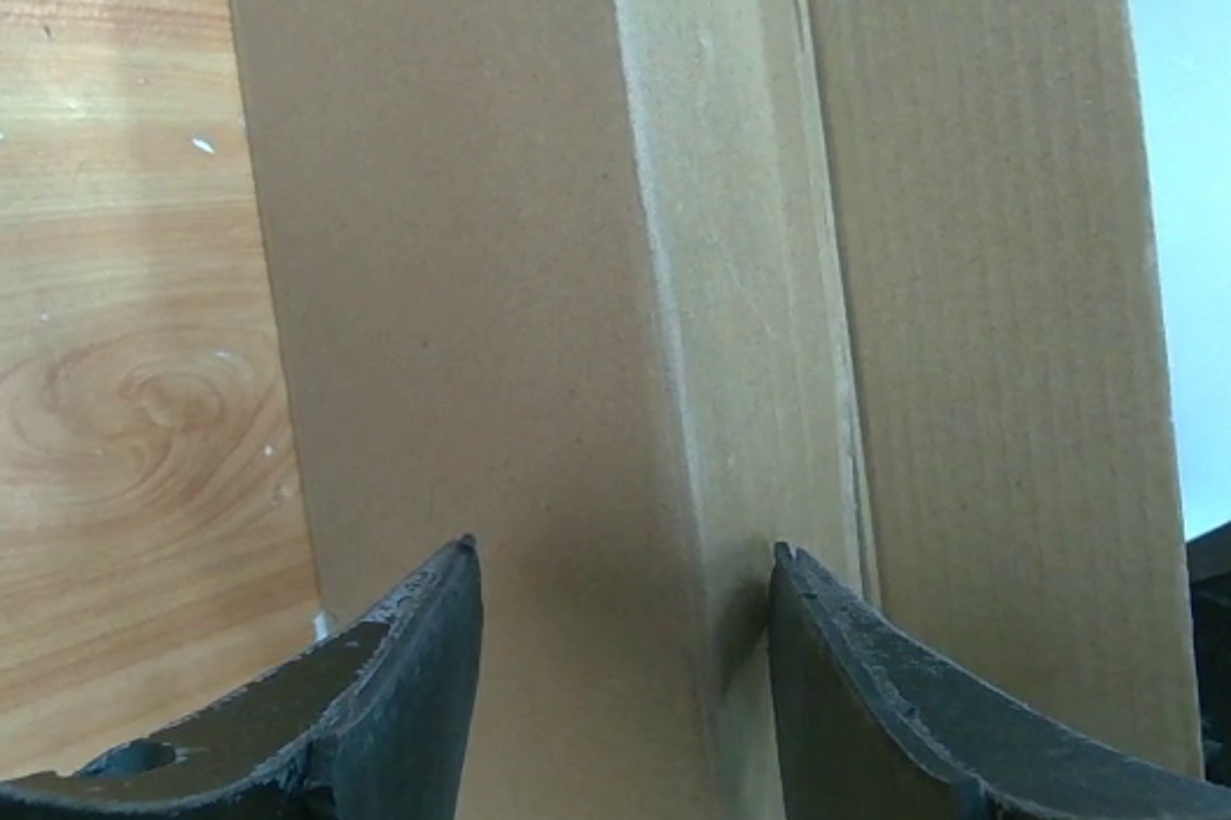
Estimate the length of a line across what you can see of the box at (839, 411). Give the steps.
Actual span ≈ 14.3 cm
Edge pixels: (302, 471), (1164, 375)
Apparent span = √((1164 - 302)² + (471 - 375)²) = 867 px
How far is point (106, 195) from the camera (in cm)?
16.8
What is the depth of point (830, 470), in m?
0.151
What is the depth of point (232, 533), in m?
0.182
